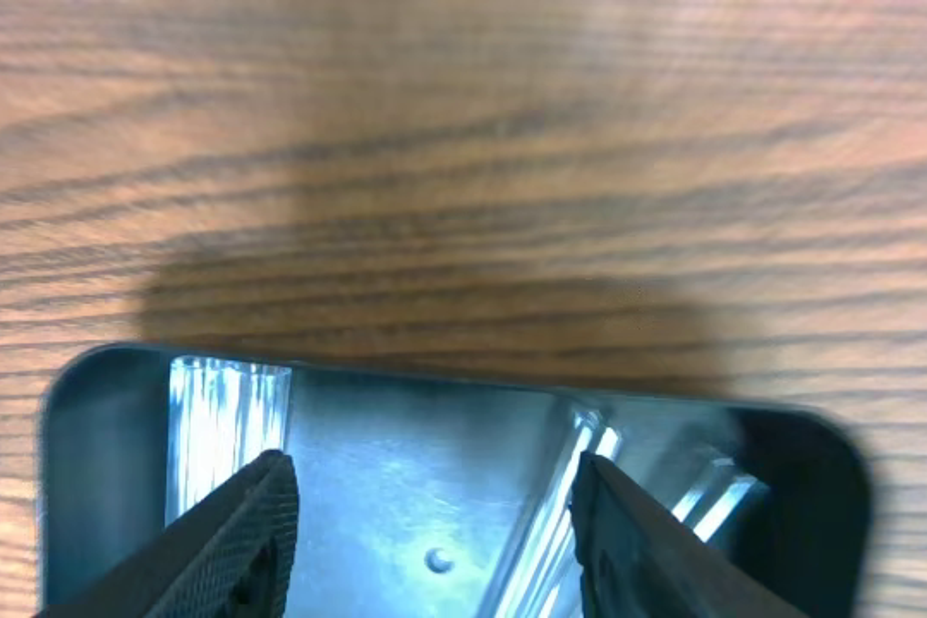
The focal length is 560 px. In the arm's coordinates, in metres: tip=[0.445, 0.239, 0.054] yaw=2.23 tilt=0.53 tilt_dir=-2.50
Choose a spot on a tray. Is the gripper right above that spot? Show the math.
Tray: pixel (93, 448)
Spot straight below the gripper: (452, 396)
Offset right in the image ≈ -0.091 m
Offset up in the image ≈ -0.008 m
Image right, in the arm's axes = (cos(yaw), sin(yaw)) = (cos(2.23), sin(2.23)) = (-0.612, 0.790)
Image up, in the arm's axes = (-sin(yaw), cos(yaw)) = (-0.790, -0.612)
Move = offset right × image right + offset up × image up = -0.091 × (-0.612, 0.790) + (-0.008) × (-0.790, -0.612) = (0.062, -0.067) m
Goal = tip + move = (0.445, 0.239) + (0.062, -0.067) = (0.507, 0.172) m
Distance to move = √(0.062² + (-0.067)²) = 0.091 m
Lined up (within 0.02 m)? 0.091 ≥ 0.02, so no
